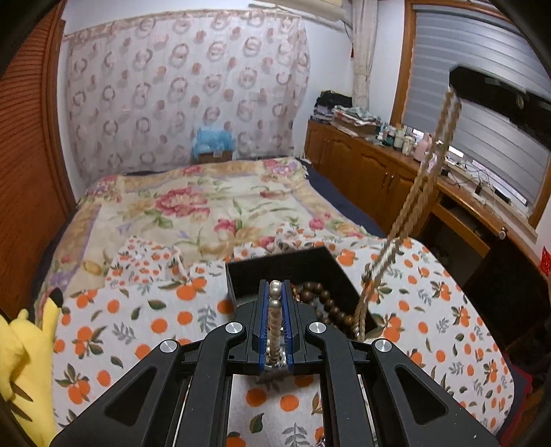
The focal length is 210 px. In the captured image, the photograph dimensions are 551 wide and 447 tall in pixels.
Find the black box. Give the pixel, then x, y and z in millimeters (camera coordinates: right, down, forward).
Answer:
(241, 275), at (-39, 48, 240)

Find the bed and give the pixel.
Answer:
(193, 206)

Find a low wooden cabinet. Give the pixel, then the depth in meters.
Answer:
(372, 165), 1.413 meters

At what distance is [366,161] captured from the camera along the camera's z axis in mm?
1458

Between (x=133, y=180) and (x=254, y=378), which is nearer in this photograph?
(x=254, y=378)

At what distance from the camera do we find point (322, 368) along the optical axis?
6.6cm

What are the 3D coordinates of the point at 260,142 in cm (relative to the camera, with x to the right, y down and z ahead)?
(-14.8, -89.4, 193.1)

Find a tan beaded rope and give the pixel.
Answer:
[423,178]

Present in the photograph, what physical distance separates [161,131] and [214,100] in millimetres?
541

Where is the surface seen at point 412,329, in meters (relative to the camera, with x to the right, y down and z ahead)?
(0.197, 0.137, 0.236)

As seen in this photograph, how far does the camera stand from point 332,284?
255 mm

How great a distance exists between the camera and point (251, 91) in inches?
63.44

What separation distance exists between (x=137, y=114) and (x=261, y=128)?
1177 millimetres

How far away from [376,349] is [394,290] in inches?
10.87

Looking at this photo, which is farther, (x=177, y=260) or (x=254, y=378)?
(x=177, y=260)

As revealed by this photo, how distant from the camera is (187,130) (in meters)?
1.62

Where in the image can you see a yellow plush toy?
(20,347)

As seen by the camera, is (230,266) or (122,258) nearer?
(230,266)

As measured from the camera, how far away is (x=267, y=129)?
1.88m

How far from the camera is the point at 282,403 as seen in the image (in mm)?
163

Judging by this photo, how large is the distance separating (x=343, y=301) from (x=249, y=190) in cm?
91.7

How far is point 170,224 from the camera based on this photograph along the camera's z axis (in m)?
0.79

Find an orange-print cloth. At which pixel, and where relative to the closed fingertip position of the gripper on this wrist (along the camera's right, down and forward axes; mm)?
(137, 309), offset (-175, 62, 86)
